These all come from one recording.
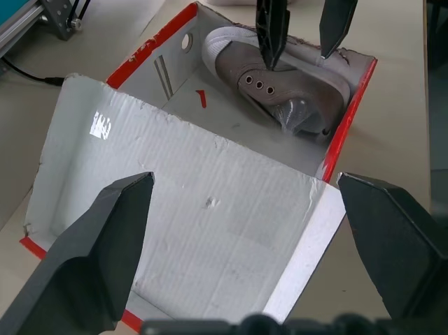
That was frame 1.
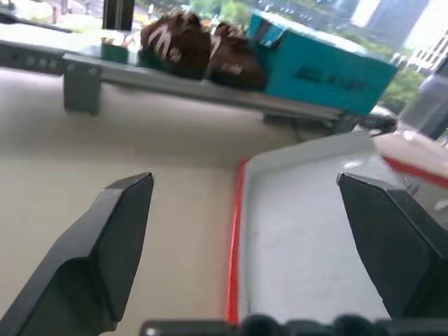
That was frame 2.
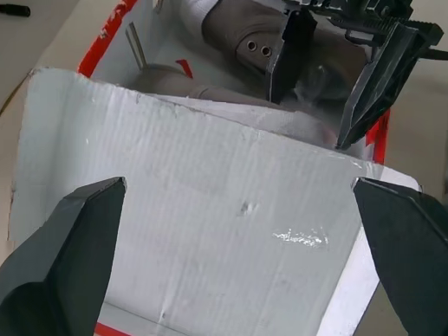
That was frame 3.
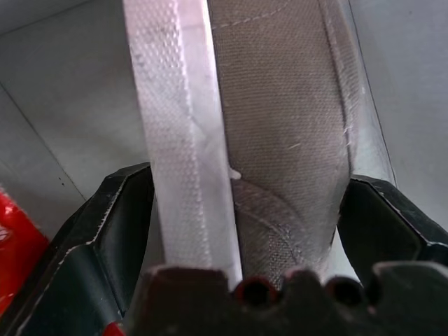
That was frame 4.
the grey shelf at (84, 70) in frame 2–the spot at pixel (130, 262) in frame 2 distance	12.2 inches
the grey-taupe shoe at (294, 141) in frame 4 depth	2.9 inches
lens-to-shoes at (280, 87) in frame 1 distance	9.8 inches
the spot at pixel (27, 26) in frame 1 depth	12.9 inches
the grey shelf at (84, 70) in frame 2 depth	12.6 inches
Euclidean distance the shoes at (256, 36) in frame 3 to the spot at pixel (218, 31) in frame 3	1.2 inches
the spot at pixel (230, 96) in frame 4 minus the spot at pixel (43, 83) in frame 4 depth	-1.4 inches
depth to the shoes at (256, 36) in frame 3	10.6 inches
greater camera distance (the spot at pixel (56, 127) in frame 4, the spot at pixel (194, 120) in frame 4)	The spot at pixel (56, 127) in frame 4
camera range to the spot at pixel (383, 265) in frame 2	3.1 inches
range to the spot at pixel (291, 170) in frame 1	6.8 inches
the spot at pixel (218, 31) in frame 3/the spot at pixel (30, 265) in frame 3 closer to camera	The spot at pixel (30, 265) in frame 3
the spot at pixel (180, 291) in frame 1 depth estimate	7.5 inches
